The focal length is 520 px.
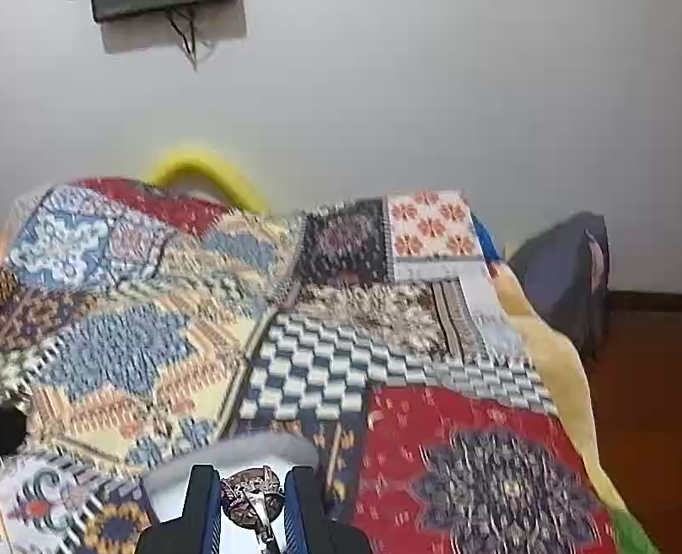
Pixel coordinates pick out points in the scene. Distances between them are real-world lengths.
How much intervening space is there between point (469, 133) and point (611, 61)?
0.53 meters

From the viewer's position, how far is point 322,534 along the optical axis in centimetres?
8.9

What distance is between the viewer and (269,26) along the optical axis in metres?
1.30

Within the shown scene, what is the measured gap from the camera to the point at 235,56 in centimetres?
133.5

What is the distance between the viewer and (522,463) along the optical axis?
0.30 metres

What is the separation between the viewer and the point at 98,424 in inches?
12.51

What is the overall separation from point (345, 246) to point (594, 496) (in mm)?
540

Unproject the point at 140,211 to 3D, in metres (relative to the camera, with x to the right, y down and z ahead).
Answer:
(-0.299, -0.106, 0.747)

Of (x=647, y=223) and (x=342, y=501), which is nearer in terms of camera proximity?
(x=342, y=501)

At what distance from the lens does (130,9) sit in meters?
1.19

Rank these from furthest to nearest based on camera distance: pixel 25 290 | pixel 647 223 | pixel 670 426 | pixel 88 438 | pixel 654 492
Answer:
pixel 647 223, pixel 670 426, pixel 654 492, pixel 25 290, pixel 88 438

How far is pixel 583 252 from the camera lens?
1.32 m

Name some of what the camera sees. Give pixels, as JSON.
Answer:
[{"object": "ornate silver ring", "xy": [255, 501]}]

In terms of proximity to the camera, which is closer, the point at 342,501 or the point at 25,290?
the point at 342,501

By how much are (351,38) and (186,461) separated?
51.46 inches

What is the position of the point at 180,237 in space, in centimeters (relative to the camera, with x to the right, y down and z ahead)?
(-21.8, -5.8, 69.4)

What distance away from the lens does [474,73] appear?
136.5 centimetres

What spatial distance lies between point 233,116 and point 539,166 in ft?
2.96
